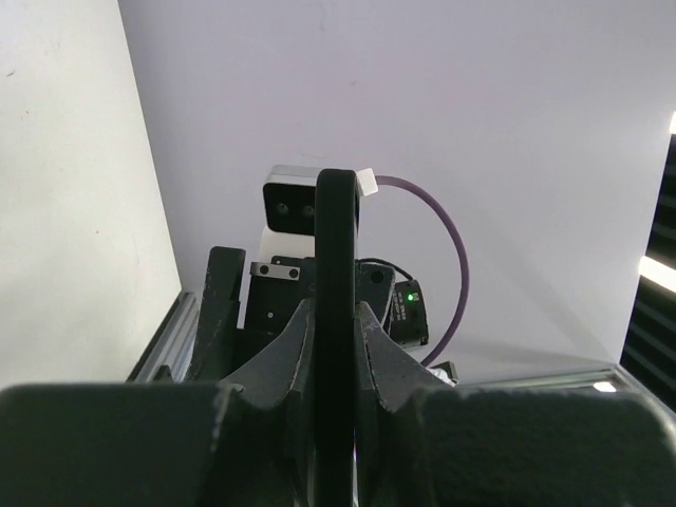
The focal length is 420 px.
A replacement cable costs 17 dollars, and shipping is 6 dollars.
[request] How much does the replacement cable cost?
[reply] The replacement cable costs 17 dollars.
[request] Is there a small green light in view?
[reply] Yes, there is.
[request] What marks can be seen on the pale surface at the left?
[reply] A few small dark specks
[request] Between the spot at pixel (119, 55) and the spot seen at (336, 243), how far is it, in millimeters?
[reply] 606
[request] Need the farther of the spot at pixel (496, 326) and the spot at pixel (658, 91) from the camera.
[reply] spot at pixel (496, 326)
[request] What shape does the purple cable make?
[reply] It bends in a curved arc.
[request] How far is it from the spot at pixel (493, 284) over to the spot at pixel (263, 450), in millimeters?
[reply] 850
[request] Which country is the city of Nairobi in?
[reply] Nairobi is in Kenya.
[request] How far off is the spot seen at (336, 243) from whoever took this picture, in millimeters?
[reply] 117
